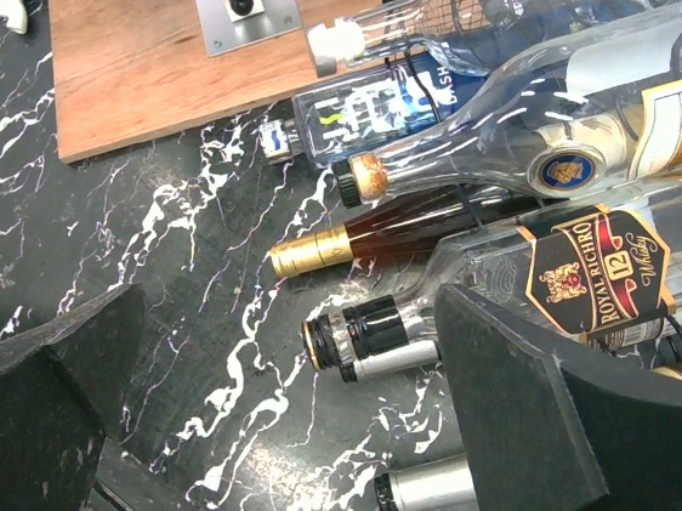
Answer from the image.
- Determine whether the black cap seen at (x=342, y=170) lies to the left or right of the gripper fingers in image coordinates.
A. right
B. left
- A. right
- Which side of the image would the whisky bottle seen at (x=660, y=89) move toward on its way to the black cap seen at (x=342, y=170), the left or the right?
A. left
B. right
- A. left
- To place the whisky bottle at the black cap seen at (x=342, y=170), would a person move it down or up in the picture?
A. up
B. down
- B. down
